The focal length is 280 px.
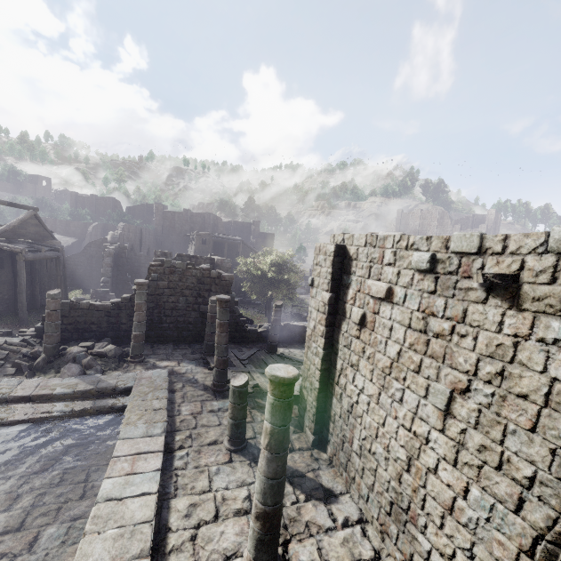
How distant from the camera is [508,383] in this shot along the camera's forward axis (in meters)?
4.30

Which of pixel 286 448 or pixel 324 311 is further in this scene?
pixel 324 311

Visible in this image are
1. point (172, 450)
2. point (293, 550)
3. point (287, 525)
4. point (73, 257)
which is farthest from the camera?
point (73, 257)

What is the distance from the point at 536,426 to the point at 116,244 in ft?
114

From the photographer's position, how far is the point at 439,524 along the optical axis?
5.15m

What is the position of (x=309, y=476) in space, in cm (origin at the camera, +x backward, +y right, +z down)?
(-797, 82, 551)

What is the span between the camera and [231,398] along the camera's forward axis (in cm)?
850

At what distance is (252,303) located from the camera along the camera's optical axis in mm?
40805

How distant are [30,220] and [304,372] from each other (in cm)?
2677

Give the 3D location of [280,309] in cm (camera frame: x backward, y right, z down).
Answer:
(-1620, 1, 168)

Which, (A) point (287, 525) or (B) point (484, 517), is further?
(A) point (287, 525)

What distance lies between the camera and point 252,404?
11.3m

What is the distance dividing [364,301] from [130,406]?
8.38 metres

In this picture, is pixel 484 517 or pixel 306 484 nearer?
pixel 484 517

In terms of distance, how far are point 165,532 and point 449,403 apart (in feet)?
20.7

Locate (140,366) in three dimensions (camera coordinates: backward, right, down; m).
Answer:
(-13.49, -6.60, 4.09)

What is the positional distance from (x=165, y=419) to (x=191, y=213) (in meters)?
51.9

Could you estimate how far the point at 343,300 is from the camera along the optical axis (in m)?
8.44

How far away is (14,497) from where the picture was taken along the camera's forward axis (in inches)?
262

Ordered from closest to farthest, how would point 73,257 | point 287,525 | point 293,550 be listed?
point 293,550 < point 287,525 < point 73,257

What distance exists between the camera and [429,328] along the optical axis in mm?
5654

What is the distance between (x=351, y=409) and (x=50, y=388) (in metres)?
10.7

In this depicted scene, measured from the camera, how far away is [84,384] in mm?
10901
